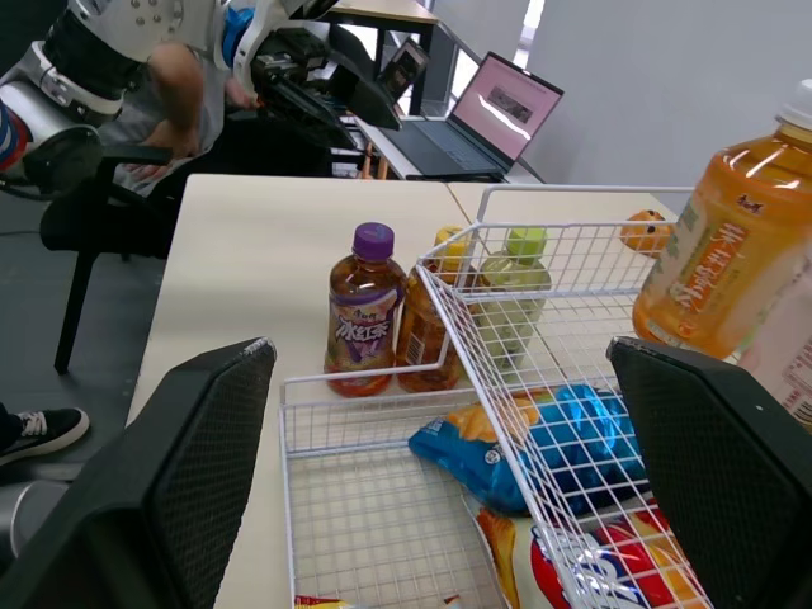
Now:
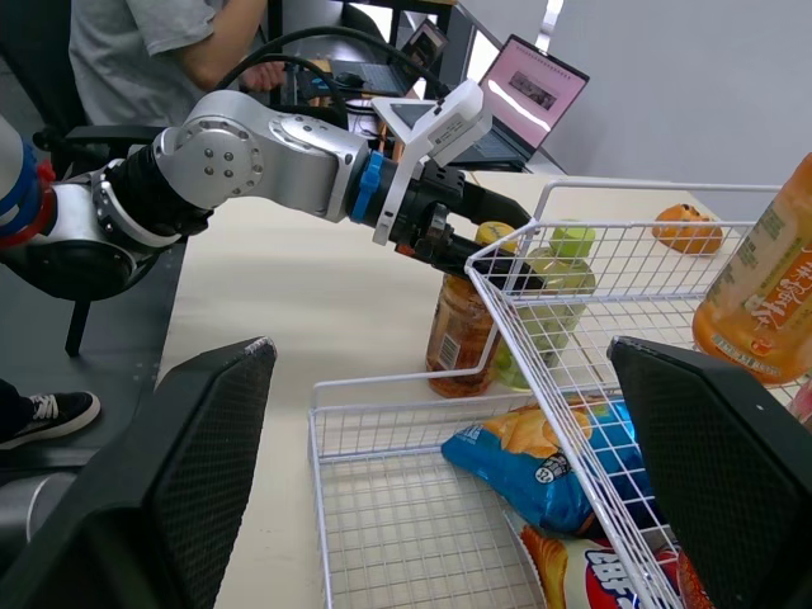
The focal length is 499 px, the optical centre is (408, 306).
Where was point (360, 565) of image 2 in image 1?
[327, 551]
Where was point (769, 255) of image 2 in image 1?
[687, 245]
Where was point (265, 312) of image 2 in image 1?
[242, 318]
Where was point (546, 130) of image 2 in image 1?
[523, 142]
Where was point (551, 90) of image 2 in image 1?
[527, 104]
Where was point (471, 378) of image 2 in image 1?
[436, 375]
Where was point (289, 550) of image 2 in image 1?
[259, 538]
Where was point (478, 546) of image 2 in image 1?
[441, 532]
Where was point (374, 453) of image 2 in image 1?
[344, 448]
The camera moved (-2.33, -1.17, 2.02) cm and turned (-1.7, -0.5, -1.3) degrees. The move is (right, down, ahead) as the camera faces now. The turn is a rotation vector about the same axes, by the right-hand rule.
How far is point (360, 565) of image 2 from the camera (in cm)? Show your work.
Same point in image 1: (327, 551)
Lens distortion: small
Without the rotation = (327, 551) rotated by (1.7, 0.5, 1.3) degrees = (327, 531)
Parallax in y = 531 - 565 = -34 px
Pixels from centre = 531 - 306 = 225 px
Depth = (focal length * move down - pixels from centre * move ahead) / parallax = (499 * (-1.17) - 225 * 2.02) / (-34) = (-583.83 - 454.5) / (-34) = -1038.33 / (-34) = 30.5 cm
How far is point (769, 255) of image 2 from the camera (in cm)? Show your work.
Same point in image 1: (687, 245)
Lens distortion: small
Without the rotation = (687, 245) rotated by (1.7, 0.5, 1.3) degrees = (695, 236)
Parallax in x = 695 - 769 = -74 px
Pixels from centre = 695 - 408 = 287 px
Depth = (focal length * move right - pixels from centre * move ahead) / parallax = (499 * (-2.33) - 287 * 2.02) / (-74) = (-1162.67 - 579.74) / (-74) = -1742.41 / (-74) = 23.5 cm
